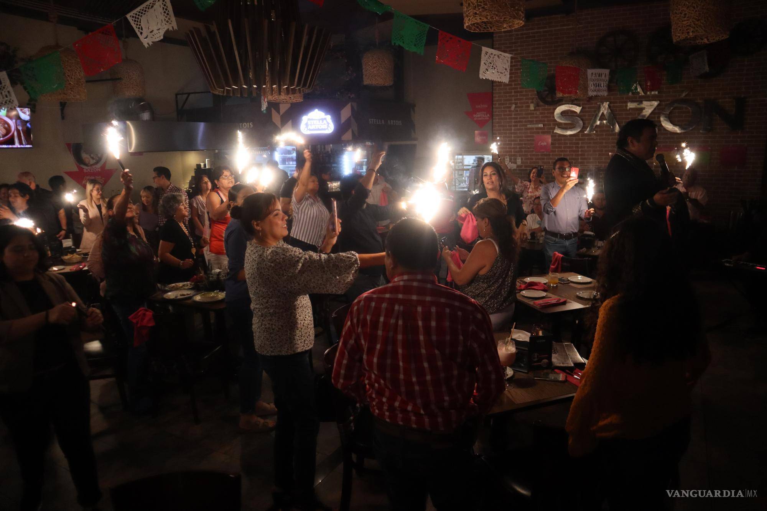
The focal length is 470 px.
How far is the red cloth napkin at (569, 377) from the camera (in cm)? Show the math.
Edge pixels: (554, 369), (580, 384)
Physical size ≈ 17.0 cm
Apparent size = sqrt((580 - 554)^2 + (384 - 369)^2) = 30 px
Depth = focal length * physical size / apparent size = 470 * 17.0 / 30 = 266.3 cm
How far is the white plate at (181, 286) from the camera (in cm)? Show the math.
Edge pixels: (166, 287), (193, 285)
Physical size ≈ 27.6 cm
Apparent size = sqrt((193 - 166)^2 + (287 - 285)^2) = 27 px
Depth = focal length * physical size / apparent size = 470 * 27.6 / 27 = 480.4 cm
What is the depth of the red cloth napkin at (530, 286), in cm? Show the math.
Edge pixels: (517, 286), (547, 286)
Physical size ≈ 28.1 cm
Apparent size = 547 - 517 = 30 px
Depth = focal length * physical size / apparent size = 470 * 28.1 / 30 = 440.2 cm
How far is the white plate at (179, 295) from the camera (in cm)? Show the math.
Edge pixels: (162, 296), (195, 293)
Physical size ≈ 31.4 cm
Apparent size = sqrt((195 - 162)^2 + (296 - 293)^2) = 33 px
Depth = focal length * physical size / apparent size = 470 * 31.4 / 33 = 447.2 cm
